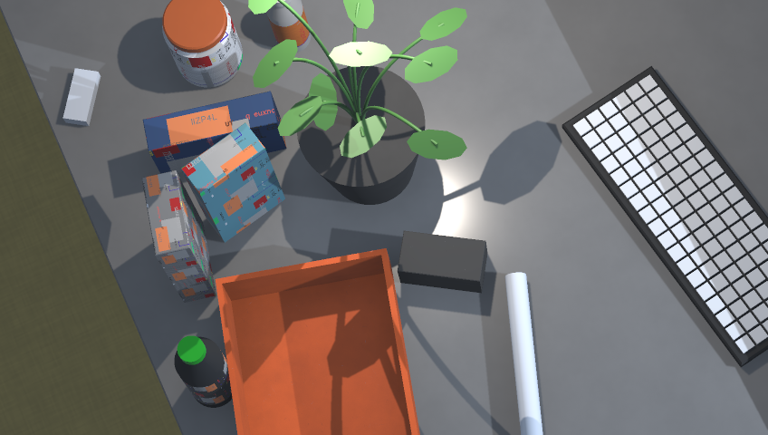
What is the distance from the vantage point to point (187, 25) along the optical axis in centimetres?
269.6

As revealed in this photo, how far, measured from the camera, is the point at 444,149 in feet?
7.966

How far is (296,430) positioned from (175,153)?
1.169ft

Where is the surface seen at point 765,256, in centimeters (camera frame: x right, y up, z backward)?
(44.1, -4.6, -265.9)

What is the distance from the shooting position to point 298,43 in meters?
2.781

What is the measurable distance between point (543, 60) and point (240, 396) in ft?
1.811

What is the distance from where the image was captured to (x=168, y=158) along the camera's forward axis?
8.915ft

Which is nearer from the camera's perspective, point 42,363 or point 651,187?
point 651,187

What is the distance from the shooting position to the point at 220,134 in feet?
8.803

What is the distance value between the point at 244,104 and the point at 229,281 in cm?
21.1

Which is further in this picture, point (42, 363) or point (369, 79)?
point (42, 363)

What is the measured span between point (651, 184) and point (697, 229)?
0.077 meters

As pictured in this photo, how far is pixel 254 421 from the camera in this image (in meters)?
2.665

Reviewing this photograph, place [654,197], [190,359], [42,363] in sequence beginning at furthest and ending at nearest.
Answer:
1. [42,363]
2. [654,197]
3. [190,359]

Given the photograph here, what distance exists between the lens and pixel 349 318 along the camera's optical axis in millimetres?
2693

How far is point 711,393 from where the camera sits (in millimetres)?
2632

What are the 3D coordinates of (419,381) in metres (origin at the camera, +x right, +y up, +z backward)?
(0.041, -0.189, -2.666)
